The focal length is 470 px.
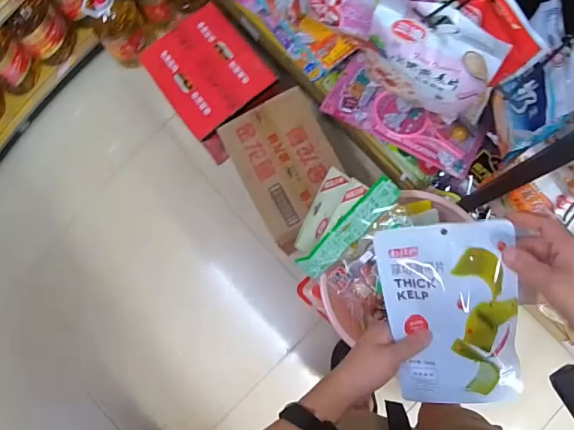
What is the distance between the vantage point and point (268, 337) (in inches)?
53.24

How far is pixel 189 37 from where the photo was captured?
128.1 cm

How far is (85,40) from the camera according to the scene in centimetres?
141.6

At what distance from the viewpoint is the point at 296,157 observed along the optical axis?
1.152 m

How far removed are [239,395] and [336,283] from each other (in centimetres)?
79.1

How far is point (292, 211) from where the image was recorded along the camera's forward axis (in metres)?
1.129

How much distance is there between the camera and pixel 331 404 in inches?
19.03

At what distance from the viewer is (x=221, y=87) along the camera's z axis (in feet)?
4.122

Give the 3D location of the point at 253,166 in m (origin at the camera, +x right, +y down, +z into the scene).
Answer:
(-0.086, -0.119, 1.151)

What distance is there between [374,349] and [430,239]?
143mm

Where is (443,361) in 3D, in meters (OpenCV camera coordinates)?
(0.178, 0.176, 0.506)

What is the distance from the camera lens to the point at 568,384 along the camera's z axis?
1.213 feet

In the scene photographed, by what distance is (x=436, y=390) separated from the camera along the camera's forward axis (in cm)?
52.0

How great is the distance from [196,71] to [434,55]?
76.9 centimetres

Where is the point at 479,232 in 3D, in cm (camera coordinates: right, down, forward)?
(20.6, 1.9, 47.0)
